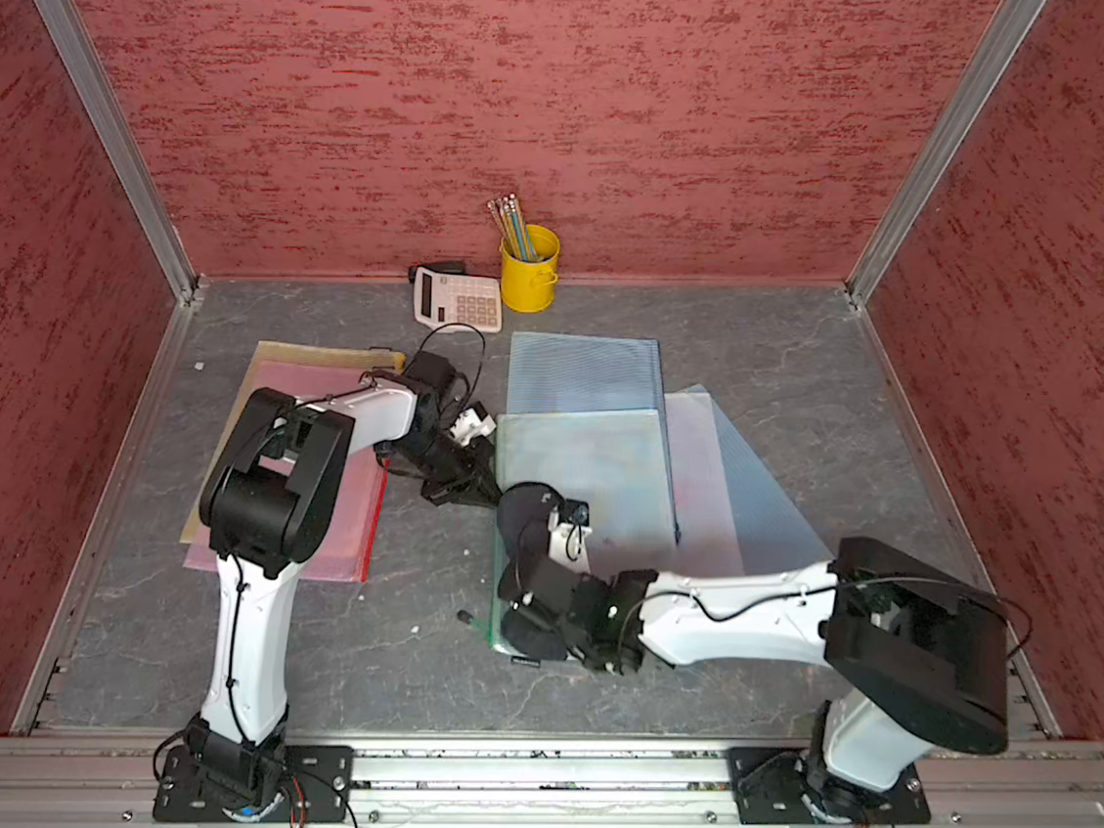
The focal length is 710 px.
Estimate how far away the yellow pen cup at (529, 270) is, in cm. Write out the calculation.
Actual size ≈ 14.8 cm
Endpoints: (529, 226), (529, 314)
Size in the image = 314 - 226 = 88 px
Distance = focal length · actual size / size in the image = 710 · 14.8 / 88 = 119.4 cm
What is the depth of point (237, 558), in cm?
58.8
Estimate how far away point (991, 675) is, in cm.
45.5
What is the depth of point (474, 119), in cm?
100.9
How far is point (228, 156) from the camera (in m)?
1.071
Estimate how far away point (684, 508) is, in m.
0.968
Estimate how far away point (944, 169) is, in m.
1.053
